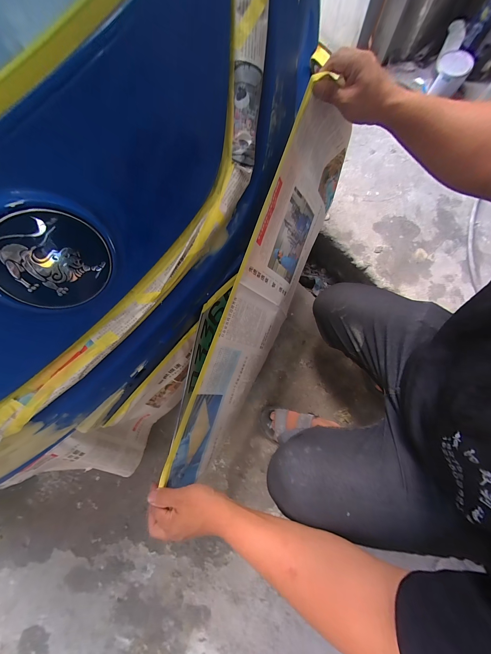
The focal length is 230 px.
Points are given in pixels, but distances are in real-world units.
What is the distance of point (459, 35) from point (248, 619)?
2.457m

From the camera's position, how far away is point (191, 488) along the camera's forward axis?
345 millimetres

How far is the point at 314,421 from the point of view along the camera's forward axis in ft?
2.225

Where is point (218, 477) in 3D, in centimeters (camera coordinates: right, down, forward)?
(-8.4, 47.7, 73.0)

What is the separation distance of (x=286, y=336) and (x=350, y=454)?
0.501 meters

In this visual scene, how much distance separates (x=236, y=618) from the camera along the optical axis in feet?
2.135

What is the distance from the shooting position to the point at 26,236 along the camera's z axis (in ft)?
0.641

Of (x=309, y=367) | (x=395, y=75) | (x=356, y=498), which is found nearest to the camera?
(x=356, y=498)

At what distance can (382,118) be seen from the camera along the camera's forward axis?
36.3 cm

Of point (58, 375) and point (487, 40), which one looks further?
point (487, 40)

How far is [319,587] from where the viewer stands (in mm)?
252

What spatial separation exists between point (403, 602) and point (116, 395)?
0.442m

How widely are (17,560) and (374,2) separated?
2660mm

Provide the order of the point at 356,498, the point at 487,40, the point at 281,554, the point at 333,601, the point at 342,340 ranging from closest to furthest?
the point at 333,601 < the point at 281,554 < the point at 356,498 < the point at 342,340 < the point at 487,40

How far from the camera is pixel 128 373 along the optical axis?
39.9 cm

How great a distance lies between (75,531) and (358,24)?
2.762 meters

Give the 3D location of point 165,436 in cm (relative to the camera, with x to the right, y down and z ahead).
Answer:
(-26.5, 36.5, 76.5)

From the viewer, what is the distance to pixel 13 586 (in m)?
0.694

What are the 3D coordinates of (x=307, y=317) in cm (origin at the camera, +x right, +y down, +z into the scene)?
(22.2, -3.5, 83.2)

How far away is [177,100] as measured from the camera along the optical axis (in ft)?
1.105

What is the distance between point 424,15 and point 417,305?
1549 mm

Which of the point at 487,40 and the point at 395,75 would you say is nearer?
the point at 487,40

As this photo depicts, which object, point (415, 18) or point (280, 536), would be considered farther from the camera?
point (415, 18)
